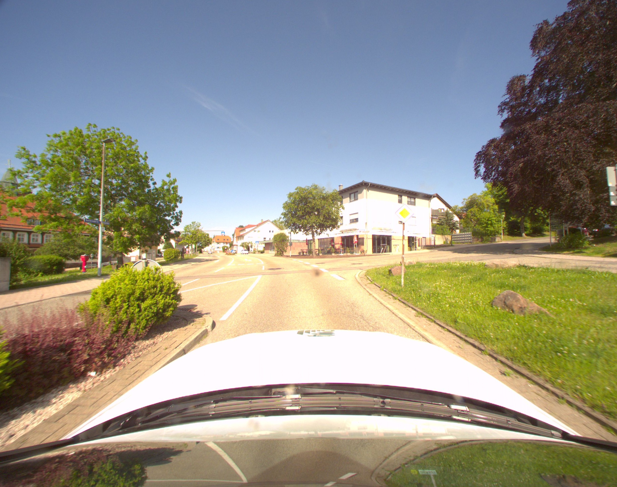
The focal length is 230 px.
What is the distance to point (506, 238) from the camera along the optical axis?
3570 centimetres

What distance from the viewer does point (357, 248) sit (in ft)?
83.2

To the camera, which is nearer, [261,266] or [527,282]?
[527,282]

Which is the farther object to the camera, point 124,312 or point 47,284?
point 47,284

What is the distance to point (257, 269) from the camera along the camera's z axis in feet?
52.2

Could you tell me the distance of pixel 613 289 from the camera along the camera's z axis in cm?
452

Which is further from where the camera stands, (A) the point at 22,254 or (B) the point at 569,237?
(B) the point at 569,237

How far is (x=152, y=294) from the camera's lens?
3.63 meters

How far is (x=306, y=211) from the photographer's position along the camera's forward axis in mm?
25595

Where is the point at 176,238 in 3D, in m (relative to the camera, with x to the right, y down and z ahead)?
(-13.84, -0.37, 23.40)

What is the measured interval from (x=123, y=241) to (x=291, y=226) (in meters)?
16.5

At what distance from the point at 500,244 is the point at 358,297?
30299 mm

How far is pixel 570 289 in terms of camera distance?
16.5 ft

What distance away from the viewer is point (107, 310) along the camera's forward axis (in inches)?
129

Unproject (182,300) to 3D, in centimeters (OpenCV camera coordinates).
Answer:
(-231, 103, 410)

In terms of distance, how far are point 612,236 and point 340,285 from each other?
19632 millimetres

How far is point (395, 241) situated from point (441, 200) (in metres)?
36.9

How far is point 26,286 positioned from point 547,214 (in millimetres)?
28249

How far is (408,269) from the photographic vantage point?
410 inches

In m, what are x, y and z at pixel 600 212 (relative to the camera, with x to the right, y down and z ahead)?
(15.15, -1.52, 12.14)

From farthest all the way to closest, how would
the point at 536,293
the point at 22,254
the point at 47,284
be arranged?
the point at 47,284
the point at 22,254
the point at 536,293

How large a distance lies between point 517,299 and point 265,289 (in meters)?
6.84

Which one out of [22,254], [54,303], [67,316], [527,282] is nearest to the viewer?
[67,316]
